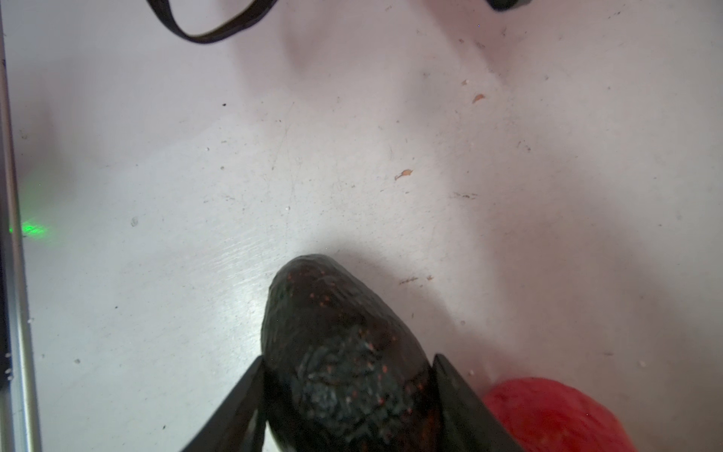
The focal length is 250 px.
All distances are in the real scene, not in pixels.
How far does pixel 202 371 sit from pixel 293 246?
76 millimetres

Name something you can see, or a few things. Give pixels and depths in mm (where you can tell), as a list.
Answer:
- red apple (548, 414)
- white table (157, 157): 157 mm
- dark avocado (313, 301)

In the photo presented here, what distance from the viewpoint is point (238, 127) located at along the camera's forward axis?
15.7 centimetres

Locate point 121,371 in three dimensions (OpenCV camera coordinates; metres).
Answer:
(-0.123, 0.074, 0.135)

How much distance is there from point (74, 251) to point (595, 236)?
29.1 cm

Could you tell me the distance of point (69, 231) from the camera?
153 millimetres

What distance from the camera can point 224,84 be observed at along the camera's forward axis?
0.539 ft

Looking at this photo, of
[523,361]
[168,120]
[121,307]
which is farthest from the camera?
[168,120]

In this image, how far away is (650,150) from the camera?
0.137 m

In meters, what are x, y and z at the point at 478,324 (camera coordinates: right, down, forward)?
(0.063, 0.047, 0.126)

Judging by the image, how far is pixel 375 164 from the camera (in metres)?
0.145

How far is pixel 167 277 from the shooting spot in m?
0.143

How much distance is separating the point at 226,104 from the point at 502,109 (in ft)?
0.554

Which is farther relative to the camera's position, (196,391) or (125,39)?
(125,39)

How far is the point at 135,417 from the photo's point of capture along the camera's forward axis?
0.428 feet

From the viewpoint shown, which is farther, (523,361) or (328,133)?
(328,133)

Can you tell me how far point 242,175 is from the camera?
151 mm

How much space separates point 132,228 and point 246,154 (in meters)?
0.078
